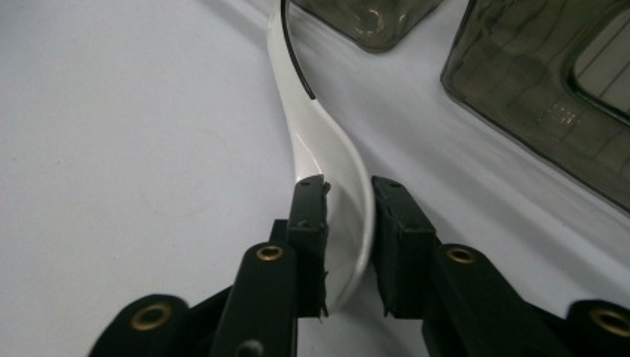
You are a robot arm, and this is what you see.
Please determine how far apart pixel (520,243) and the white ceramic spoon @ (317,134) are. Round it. Answer in a sentence. My estimate is 0.08 m.
Please determine how far apart pixel (281,278) and pixel (266,234) are. Round it. Answer in a sentence. My estimate is 0.06 m.
Please determine how far apart pixel (443,253) and pixel (360,261) are. Round it. Answer in a sentence. My estimate is 0.02 m.
Please determine how far apart pixel (510,269) and pixel (48,322) are. Round it. Answer in a sentence. My estimate is 0.16 m.
In this image, which is closer: pixel (443,253) or pixel (520,243)? Answer in a sentence. It's pixel (443,253).
whats closer to the camera pixel (281,278) or pixel (360,261)
Answer in a sentence. That would be pixel (281,278).
Tell me how far into the scene the white ceramic spoon @ (317,134) sits, measured from the camera. Round it. Tell me briefly. About 0.10 m.
